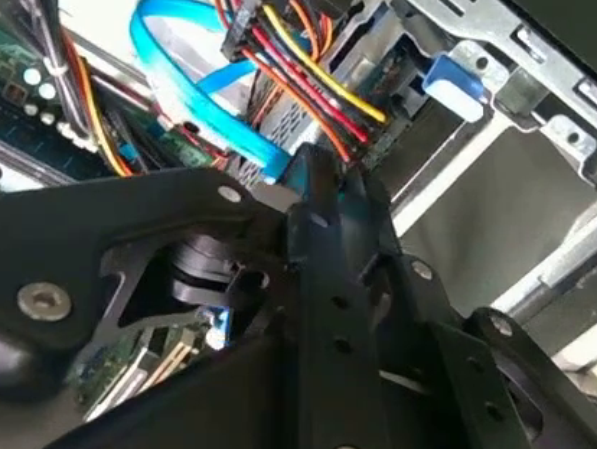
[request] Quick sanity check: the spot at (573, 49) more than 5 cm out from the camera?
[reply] yes
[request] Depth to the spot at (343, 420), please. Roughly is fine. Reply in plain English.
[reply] Looks like 7 cm.
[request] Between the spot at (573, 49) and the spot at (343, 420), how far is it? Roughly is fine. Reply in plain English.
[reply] Best guess: 10 cm.
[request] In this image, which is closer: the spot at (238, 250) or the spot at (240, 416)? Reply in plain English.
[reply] It's the spot at (240, 416).
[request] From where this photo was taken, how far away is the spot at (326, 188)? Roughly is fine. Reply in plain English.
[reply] The depth is 13 cm.
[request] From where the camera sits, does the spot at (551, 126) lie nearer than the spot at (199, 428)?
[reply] no
